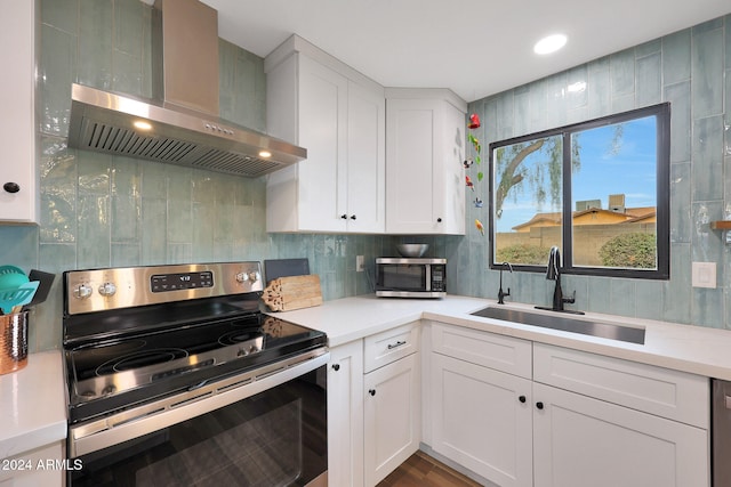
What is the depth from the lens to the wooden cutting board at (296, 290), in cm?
182.4
